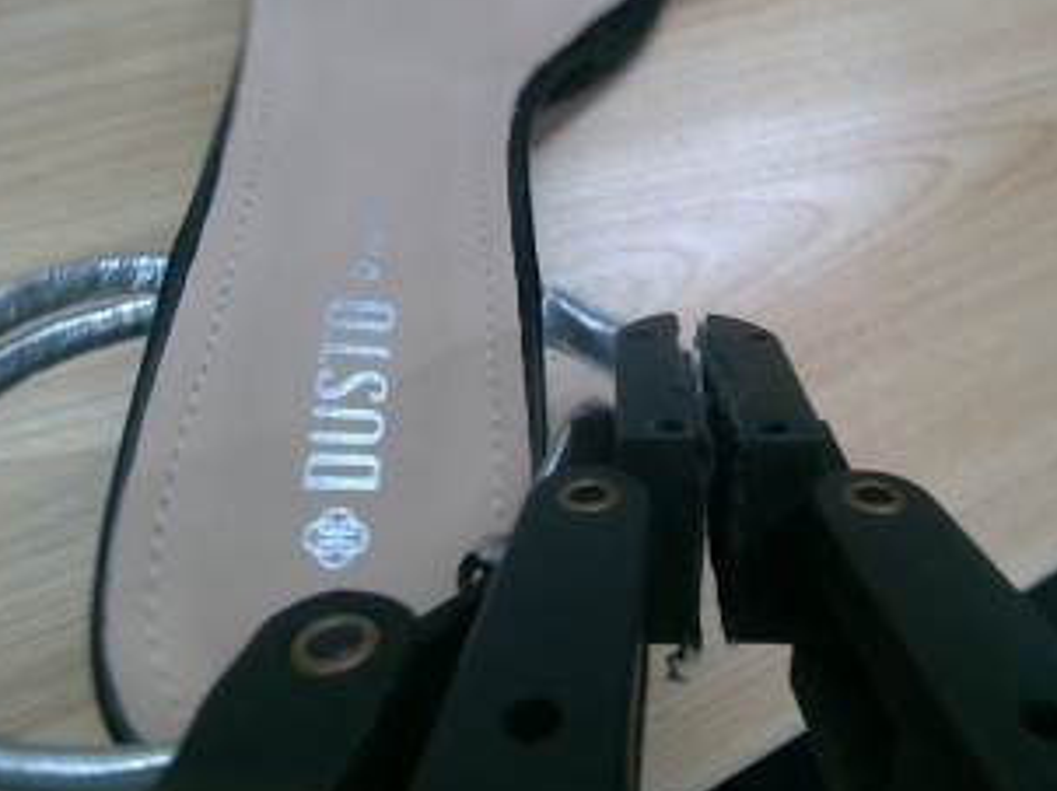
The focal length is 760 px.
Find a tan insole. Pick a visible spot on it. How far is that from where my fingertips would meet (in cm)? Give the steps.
Where the fingertips would meet: at (674, 359), depth ≈ 10.8 cm
Tan insole: at (327, 470), depth ≈ 11.3 cm
Ahead = object depth - fingertip depth = 11.3 - 10.8 = 0.5 cm
Right of the fingertips ≈ -5.1 cm
Down from the fingertips ≈ 1.6 cm
Total distance = √(ahead² + right² + down²) = √(0.5² + (-5.1)² + 1.6²) = 5.4 cm
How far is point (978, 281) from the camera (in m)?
0.192
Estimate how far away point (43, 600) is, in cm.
12.8
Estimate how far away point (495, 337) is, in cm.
12.5
